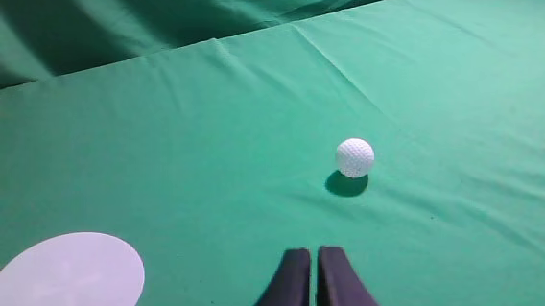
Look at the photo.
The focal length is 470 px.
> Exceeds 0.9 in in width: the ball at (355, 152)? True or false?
true
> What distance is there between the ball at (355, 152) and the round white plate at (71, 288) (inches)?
10.8
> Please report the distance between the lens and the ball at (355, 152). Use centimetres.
46.1
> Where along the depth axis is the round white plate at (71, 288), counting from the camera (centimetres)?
39.0
